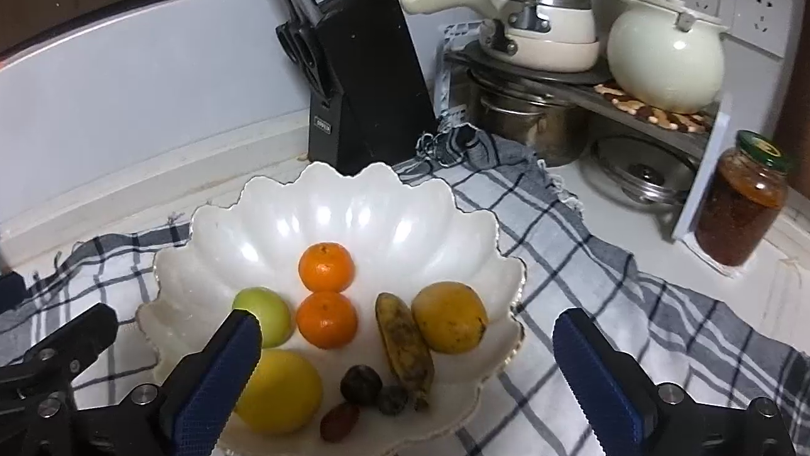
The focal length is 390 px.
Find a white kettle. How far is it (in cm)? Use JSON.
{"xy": [665, 58], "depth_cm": 34.0}
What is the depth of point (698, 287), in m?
0.330
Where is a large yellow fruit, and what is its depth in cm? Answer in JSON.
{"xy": [278, 390], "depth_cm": 19.8}
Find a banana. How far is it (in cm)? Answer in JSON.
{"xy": [404, 348], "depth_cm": 25.4}
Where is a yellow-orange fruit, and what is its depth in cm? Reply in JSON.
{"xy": [450, 315], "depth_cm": 25.3}
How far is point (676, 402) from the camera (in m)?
0.061
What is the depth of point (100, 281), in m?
0.321
